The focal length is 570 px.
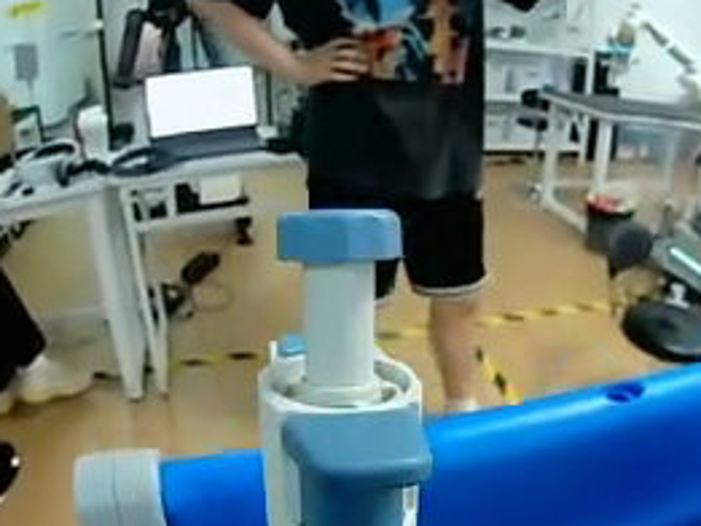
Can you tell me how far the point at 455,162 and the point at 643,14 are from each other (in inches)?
71.07

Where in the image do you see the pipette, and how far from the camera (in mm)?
(337, 484), 68 mm

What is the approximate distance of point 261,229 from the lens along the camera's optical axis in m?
3.151

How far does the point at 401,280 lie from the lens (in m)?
2.509

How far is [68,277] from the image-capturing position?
2.689m

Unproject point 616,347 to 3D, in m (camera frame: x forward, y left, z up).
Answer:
(2.052, -1.045, -0.304)

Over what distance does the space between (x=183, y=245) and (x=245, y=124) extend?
1.334 metres

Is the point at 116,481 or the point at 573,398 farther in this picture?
the point at 573,398

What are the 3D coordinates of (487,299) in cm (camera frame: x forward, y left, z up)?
(240.1, -58.8, -14.8)

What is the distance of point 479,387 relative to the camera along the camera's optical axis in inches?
72.02

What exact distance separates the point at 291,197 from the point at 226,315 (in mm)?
1477

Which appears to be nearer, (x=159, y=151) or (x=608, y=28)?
(x=159, y=151)

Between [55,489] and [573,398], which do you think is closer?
[573,398]

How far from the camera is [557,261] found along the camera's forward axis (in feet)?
9.099

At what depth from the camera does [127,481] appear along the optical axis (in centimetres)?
11.6

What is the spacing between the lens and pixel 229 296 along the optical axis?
2439 mm

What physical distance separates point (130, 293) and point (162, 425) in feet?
1.472

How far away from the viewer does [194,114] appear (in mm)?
1764
